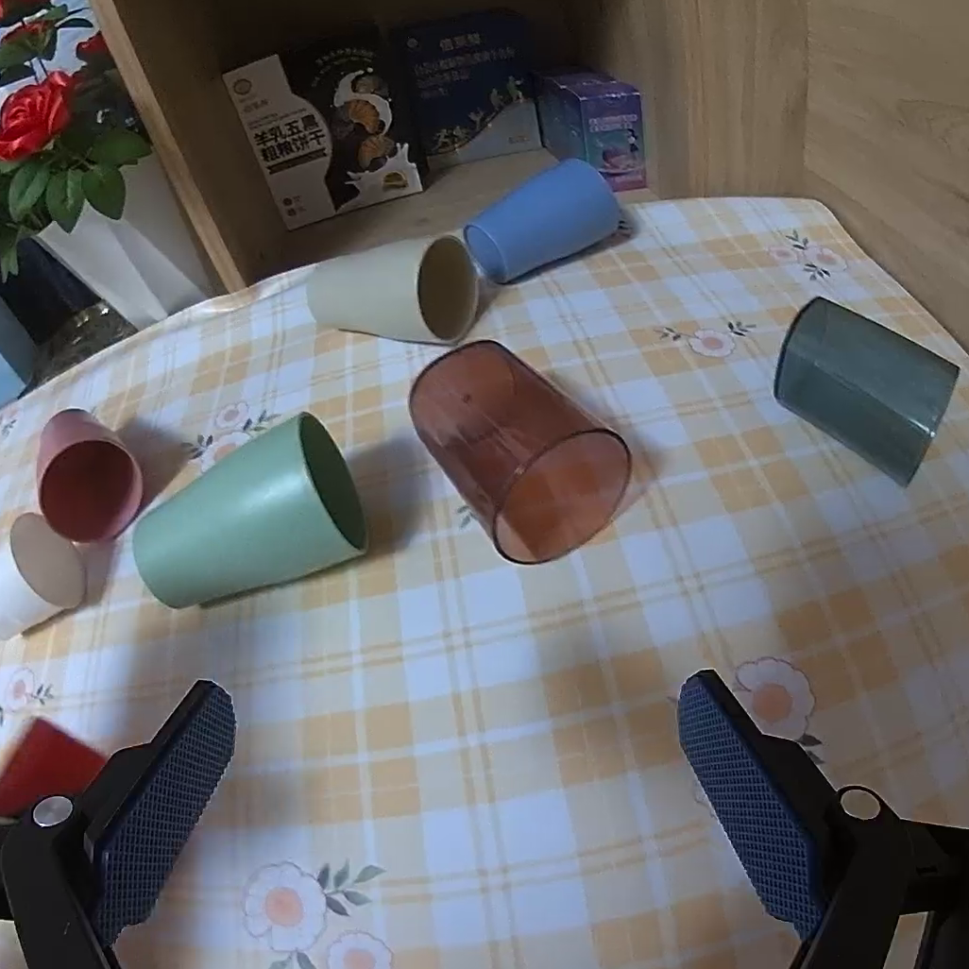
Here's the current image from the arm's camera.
Query: Scanning the photo from top to bottom, do you reach the beige cup seen at (x=410, y=289) before the pink cup seen at (x=90, y=481)?
Result: Yes.
Query: If the arm picks up objects in order from the right of the image to the left, which does it grab first, the grey-green cup seen at (x=273, y=515) or the pink cup seen at (x=90, y=481)?
Result: The grey-green cup.
Query: In a left-to-right mirrored copy of this picture, which half holds the pink cup seen at (x=90, y=481): right or left?
Result: Right.
Query: If a box is put right beside the grey-green cup seen at (x=273, y=515) on its left-hand side in the picture, is it horizontally closer to the blue cup seen at (x=567, y=208) than the grey-green cup seen at (x=273, y=515) is?
Result: No.
Query: Moving straight from the camera at a steady speed, which of the grey-green cup seen at (x=273, y=515) or the blue cup seen at (x=567, y=208) would be reached later?
Result: The blue cup.
Query: Would a coin placed midway between the blue cup seen at (x=567, y=208) and the beige cup seen at (x=410, y=289) be on the left of the beige cup seen at (x=410, y=289) in the photo?
Result: No.
